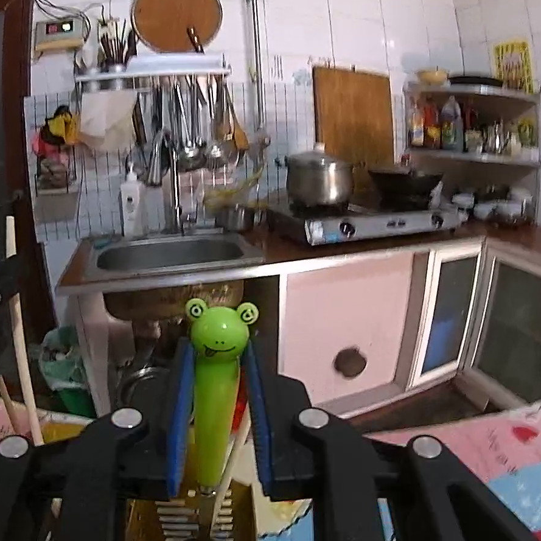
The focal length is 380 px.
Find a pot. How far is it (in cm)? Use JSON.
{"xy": [319, 180], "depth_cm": 120.1}
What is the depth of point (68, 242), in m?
1.443
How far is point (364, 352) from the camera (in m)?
1.284
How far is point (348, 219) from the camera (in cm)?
114.5
